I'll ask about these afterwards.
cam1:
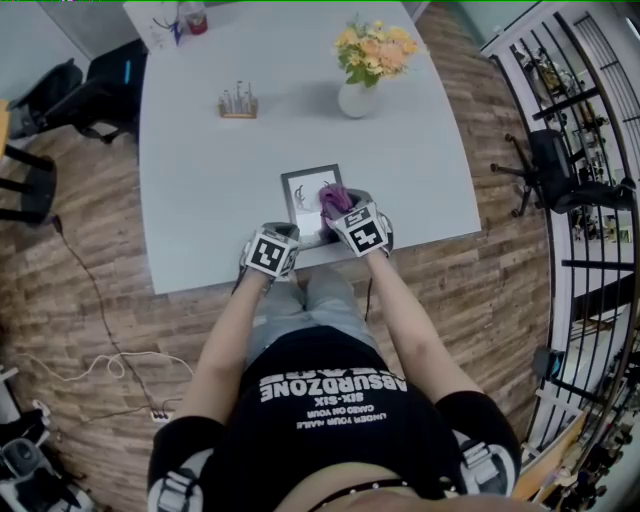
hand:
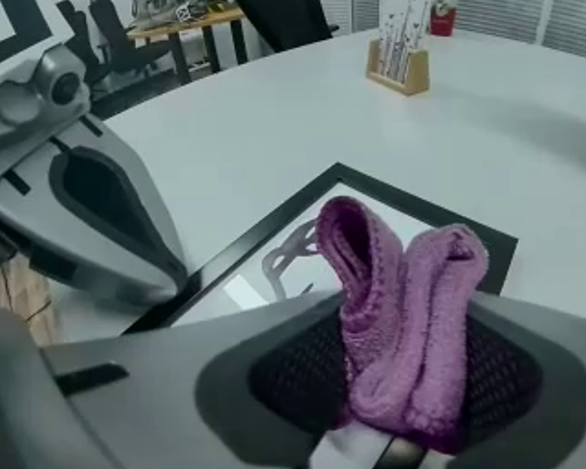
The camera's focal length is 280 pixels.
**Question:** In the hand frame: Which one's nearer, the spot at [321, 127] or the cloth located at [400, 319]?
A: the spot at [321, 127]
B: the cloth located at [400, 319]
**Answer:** B

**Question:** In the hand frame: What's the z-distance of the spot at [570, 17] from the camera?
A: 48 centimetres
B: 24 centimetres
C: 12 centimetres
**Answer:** A

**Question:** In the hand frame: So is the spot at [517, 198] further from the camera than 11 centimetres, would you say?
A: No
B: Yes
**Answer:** B

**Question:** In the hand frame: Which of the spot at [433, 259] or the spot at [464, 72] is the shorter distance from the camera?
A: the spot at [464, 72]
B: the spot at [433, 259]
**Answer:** B

